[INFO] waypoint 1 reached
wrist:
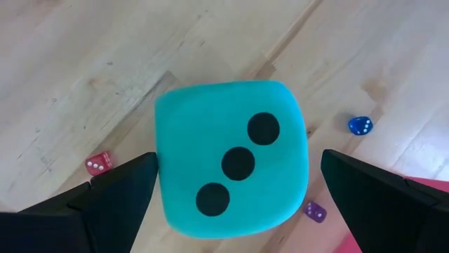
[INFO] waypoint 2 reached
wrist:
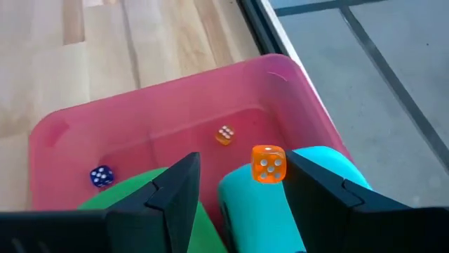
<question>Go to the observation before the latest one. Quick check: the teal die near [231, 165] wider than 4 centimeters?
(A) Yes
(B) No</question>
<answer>A</answer>
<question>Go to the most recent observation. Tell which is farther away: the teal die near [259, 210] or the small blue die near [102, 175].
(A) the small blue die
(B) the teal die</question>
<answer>A</answer>
